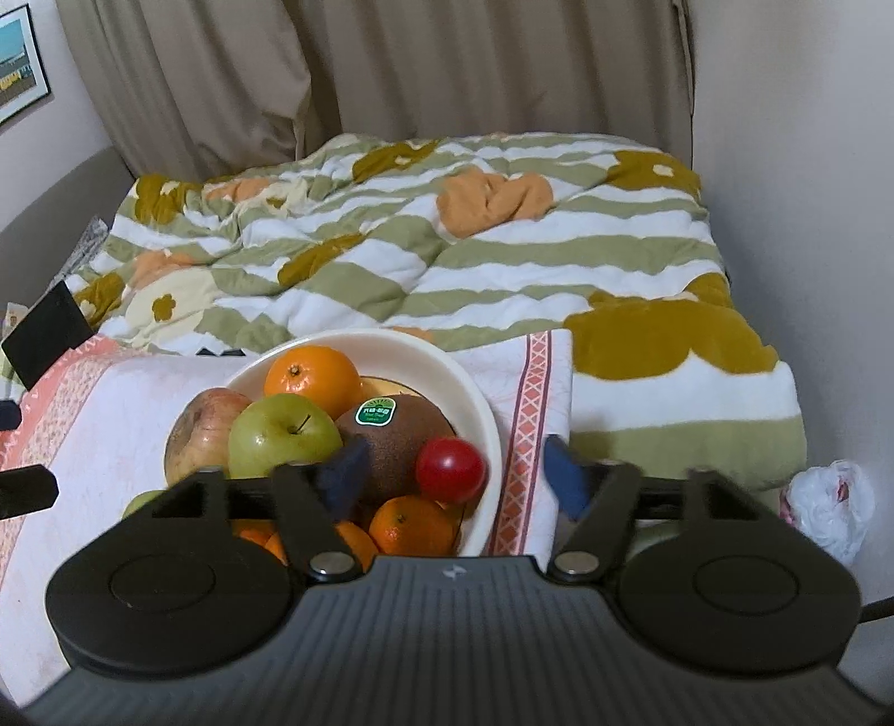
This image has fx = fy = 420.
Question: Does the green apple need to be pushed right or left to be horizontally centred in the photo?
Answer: Right.

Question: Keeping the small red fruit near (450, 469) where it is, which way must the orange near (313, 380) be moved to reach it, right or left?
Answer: Right.

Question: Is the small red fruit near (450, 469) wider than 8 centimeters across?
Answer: No.

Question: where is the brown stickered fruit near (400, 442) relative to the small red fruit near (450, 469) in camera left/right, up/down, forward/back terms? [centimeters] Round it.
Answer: Left: 2 centimeters, up: 1 centimeter, forward: 2 centimeters.

